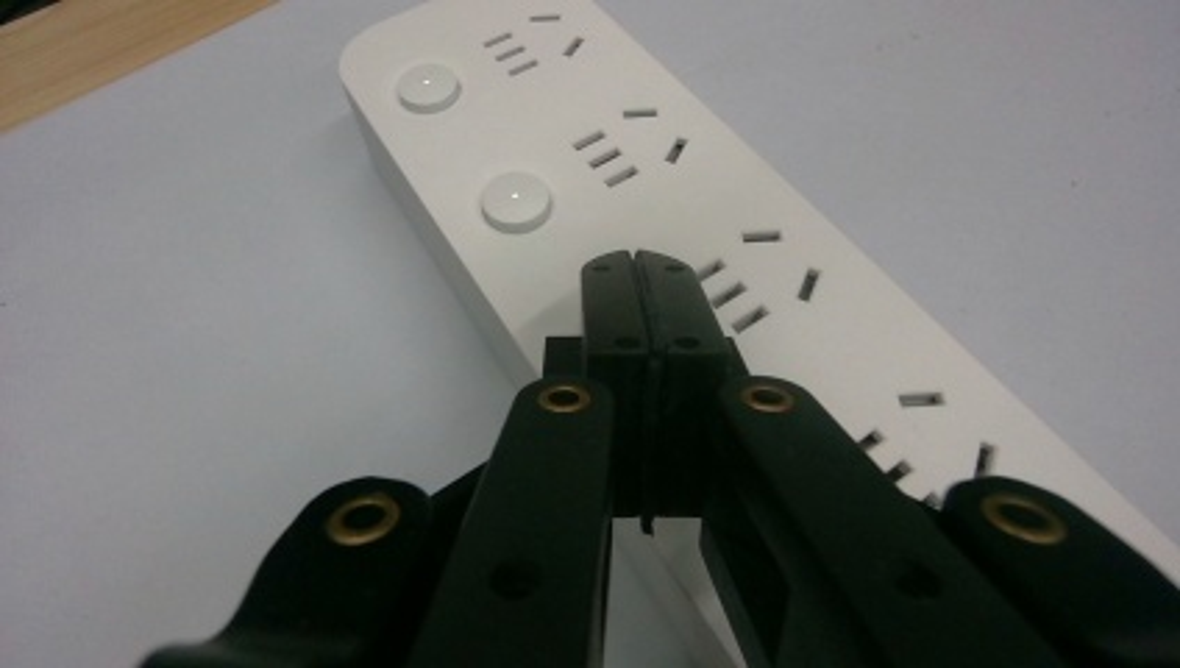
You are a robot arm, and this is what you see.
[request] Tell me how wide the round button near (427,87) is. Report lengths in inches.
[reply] Maybe 0.6 inches.
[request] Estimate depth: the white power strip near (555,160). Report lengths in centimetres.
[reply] 13.4 centimetres from the camera.
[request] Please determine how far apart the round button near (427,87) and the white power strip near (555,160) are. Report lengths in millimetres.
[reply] Close to 38 millimetres.
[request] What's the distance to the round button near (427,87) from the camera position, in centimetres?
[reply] 14.3 centimetres.
